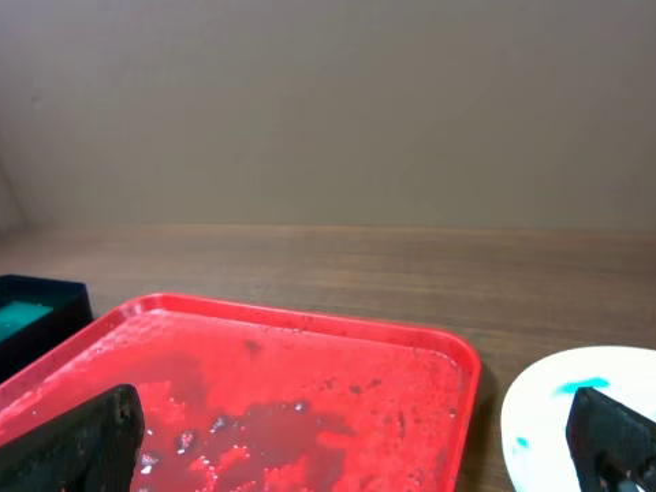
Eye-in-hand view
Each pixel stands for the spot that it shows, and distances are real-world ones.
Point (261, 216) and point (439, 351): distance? roughly 441 millimeters
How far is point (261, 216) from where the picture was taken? 741 millimeters from the camera.
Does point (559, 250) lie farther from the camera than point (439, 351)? Yep.
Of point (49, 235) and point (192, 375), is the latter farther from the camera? Nope.
